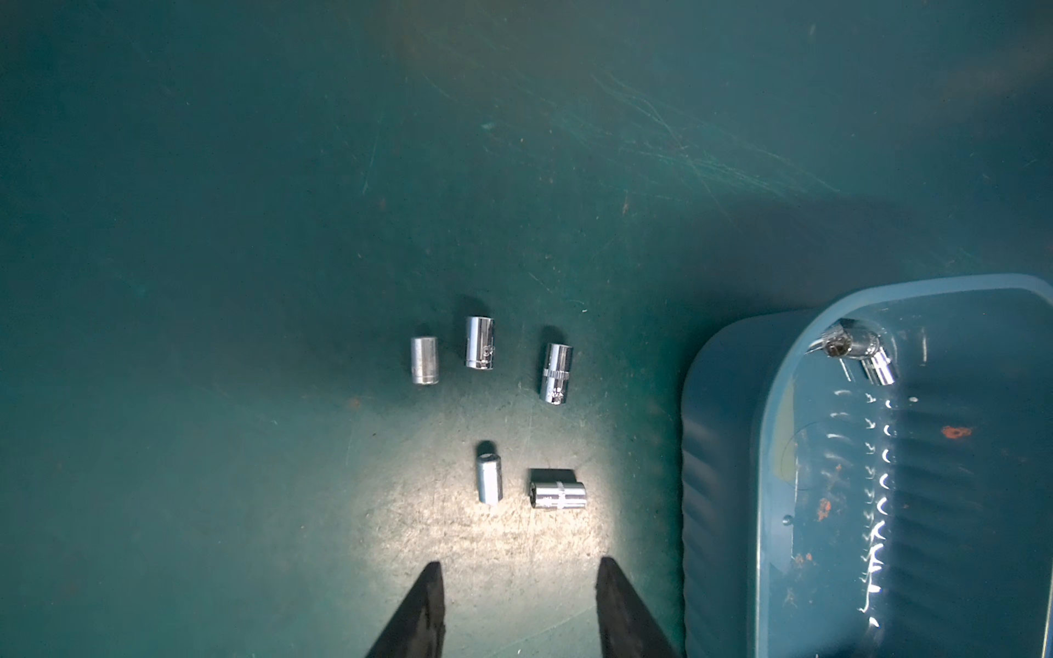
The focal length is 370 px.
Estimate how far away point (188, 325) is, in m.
0.142
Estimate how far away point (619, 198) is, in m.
0.171
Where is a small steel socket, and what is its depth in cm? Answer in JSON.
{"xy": [422, 346], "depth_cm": 15.2}
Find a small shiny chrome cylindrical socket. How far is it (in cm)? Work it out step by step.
Position in the image: (480, 325)
Edge pixels: (479, 369), (480, 316)
Span in pixels = √((480 - 479)² + (369 - 316)²) = 53 px
Real span ≈ 2.1 cm
Distance = focal length · real span / span in pixels = 370 · 2.1 / 53 = 14.7 cm
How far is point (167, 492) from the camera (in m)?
0.147
